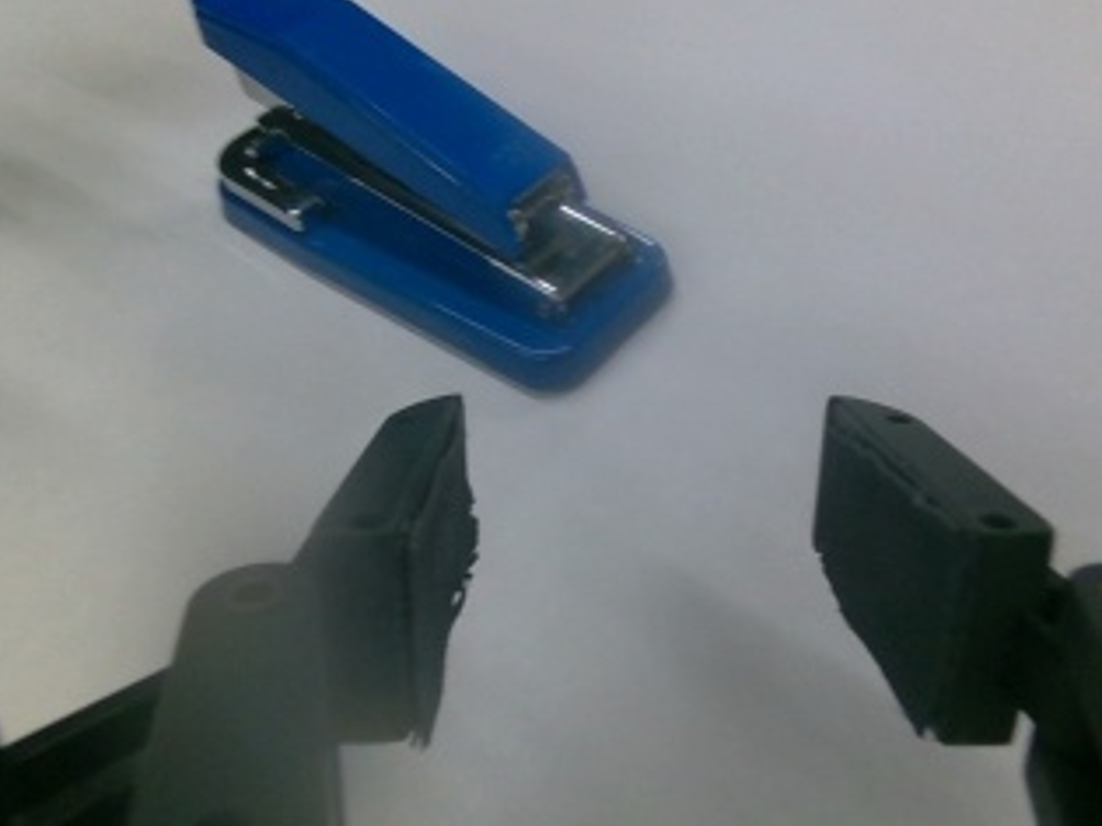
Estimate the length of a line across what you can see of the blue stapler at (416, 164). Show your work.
Actual size: about 5.9 cm
Endpoints: (335, 281), (472, 86)
Size in the image = sqrt((472 - 335)^2 + (281 - 86)^2) = 238 px
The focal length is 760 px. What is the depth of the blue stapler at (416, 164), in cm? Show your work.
Distance from the camera = focal length * actual size / size in the image = 760 * 5.9 / 238 = 18.8 cm
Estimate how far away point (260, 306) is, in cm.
19.8
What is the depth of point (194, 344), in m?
0.191
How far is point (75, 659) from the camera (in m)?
0.141
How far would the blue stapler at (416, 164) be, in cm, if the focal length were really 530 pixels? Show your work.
Distance from the camera = focal length * actual size / size in the image = 530 * 5.9 / 238 = 13.1 cm
